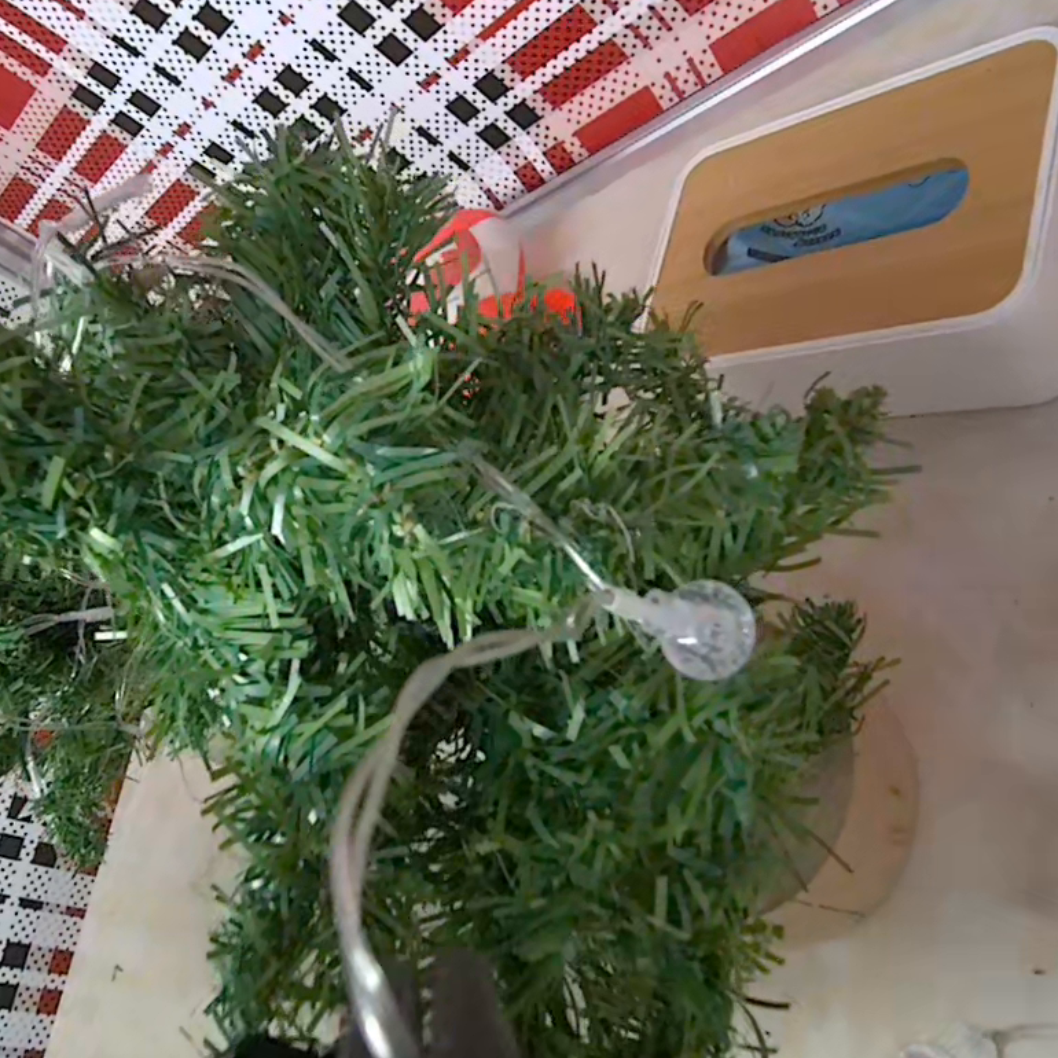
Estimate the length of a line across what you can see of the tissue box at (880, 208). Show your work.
Physical span ≈ 14.2 cm
Edges: (840, 99), (955, 410)
Apparent span = √((955 - 840)² + (410 - 99)²) = 332 px
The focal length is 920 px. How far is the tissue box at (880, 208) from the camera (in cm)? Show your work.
Distance = focal length × physical span / apparent span = 920 × 14.2 / 332 = 39.3 cm
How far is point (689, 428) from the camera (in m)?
0.201
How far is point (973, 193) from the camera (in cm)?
35.4
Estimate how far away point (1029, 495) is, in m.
0.355
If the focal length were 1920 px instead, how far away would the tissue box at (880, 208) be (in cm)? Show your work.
Distance = focal length × physical span / apparent span = 1920 × 14.2 / 332 = 82.1 cm
